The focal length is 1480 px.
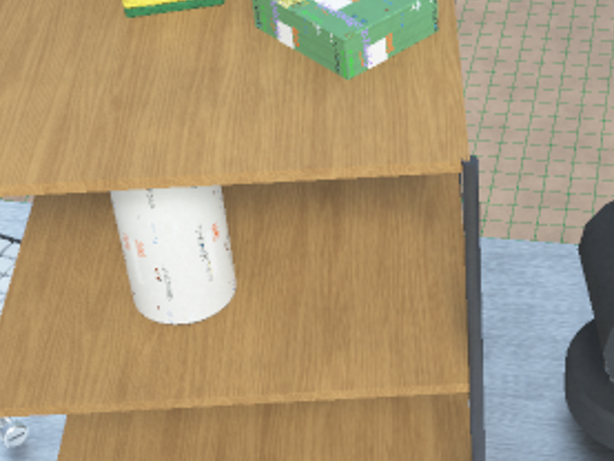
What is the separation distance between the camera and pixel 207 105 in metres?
0.837

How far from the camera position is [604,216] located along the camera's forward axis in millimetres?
1042

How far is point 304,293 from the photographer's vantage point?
3.140 ft

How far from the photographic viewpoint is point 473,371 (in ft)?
2.852

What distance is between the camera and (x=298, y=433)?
3.576 ft

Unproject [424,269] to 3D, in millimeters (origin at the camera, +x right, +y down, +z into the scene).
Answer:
(77, 25, 964)

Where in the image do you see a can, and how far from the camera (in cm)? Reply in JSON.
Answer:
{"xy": [176, 251], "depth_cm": 90.2}

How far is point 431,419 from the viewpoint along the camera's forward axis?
108.7 centimetres

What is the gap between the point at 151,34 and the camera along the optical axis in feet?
2.958

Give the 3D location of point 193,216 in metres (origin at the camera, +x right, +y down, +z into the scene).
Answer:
(-0.067, -0.009, 0.891)

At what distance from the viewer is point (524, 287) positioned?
47.24 inches
